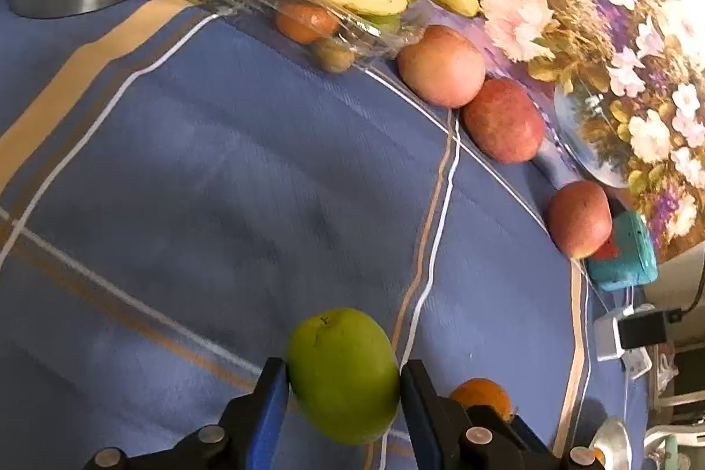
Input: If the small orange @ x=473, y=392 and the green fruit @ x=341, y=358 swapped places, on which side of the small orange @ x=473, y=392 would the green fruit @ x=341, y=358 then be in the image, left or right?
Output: right
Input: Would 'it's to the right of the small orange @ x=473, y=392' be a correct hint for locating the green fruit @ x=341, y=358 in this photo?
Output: no
